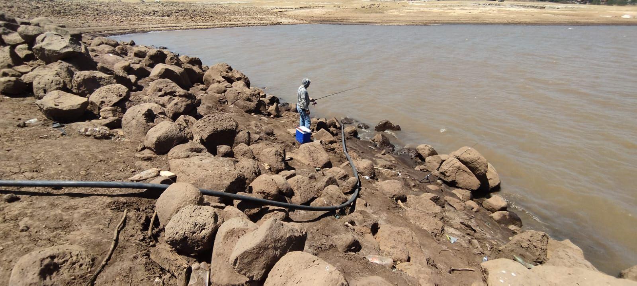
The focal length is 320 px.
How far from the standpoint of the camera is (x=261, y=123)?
29.3 ft

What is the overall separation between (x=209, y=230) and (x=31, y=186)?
7.20 ft

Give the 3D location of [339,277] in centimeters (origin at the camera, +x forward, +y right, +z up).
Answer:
(258, 17, -107)

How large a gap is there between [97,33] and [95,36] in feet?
5.46

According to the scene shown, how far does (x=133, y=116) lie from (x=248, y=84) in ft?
22.2

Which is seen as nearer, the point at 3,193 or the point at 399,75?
the point at 3,193

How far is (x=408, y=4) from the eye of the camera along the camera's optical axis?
1959 inches

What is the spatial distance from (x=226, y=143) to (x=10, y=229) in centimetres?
328

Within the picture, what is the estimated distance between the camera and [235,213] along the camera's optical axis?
12.6 feet

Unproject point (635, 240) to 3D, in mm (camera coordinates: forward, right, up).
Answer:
(5961, 5833, -1796)

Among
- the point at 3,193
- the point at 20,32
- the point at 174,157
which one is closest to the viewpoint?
the point at 3,193

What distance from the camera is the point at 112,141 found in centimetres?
546

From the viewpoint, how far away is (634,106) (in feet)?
37.2

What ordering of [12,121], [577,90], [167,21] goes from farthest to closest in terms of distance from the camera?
[167,21] > [577,90] > [12,121]

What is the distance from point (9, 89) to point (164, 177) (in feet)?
18.2

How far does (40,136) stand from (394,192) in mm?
6090

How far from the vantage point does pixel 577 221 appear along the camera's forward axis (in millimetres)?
6363

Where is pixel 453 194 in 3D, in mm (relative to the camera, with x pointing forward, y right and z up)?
(6941, 2899, -1110)

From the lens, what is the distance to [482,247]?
512 centimetres

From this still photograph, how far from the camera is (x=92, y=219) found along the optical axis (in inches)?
138

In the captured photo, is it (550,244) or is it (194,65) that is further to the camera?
(194,65)

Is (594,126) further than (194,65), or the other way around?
(194,65)

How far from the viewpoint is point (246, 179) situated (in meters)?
4.60
